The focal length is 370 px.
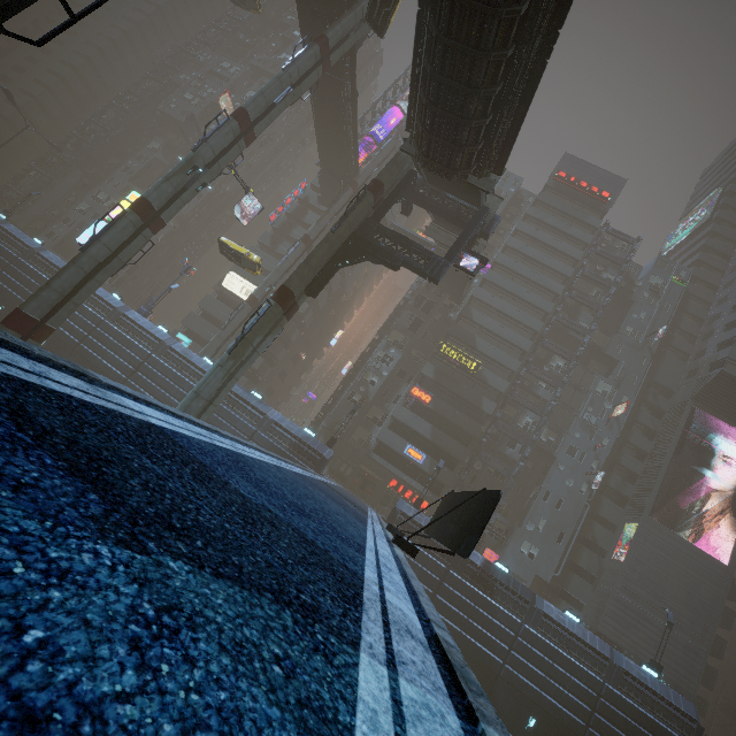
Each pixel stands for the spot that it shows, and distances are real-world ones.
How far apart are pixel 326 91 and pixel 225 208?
33902 mm

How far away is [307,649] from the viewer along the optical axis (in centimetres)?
165

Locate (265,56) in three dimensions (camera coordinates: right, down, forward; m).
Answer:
(-17.99, -54.36, 64.31)

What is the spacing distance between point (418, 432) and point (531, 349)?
17.8 m

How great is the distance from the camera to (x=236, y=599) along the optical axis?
1641mm

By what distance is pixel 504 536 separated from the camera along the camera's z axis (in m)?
38.9

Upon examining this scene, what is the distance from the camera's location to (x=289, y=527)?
3701 mm

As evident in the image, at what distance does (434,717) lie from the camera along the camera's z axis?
6.14 feet

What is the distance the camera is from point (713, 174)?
66.2 metres

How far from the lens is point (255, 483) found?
4777 millimetres

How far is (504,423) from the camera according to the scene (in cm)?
4100

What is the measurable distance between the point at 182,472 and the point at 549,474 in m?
45.3

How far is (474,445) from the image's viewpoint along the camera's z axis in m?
42.2

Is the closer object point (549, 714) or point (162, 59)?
point (549, 714)

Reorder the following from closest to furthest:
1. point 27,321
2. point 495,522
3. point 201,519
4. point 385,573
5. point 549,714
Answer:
point 201,519 < point 385,573 < point 27,321 < point 549,714 < point 495,522

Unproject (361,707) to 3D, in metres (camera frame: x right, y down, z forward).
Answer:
(-0.03, 1.39, 1.50)

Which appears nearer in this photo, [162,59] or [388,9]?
[388,9]

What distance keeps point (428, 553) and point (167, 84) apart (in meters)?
78.9

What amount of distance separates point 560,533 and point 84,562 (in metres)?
46.8

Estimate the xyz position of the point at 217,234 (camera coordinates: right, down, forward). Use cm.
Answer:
(-2740, -2446, 6719)

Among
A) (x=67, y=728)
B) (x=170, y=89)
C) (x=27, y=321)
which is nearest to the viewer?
(x=67, y=728)

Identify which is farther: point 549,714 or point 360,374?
point 360,374

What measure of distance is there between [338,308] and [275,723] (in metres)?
56.8
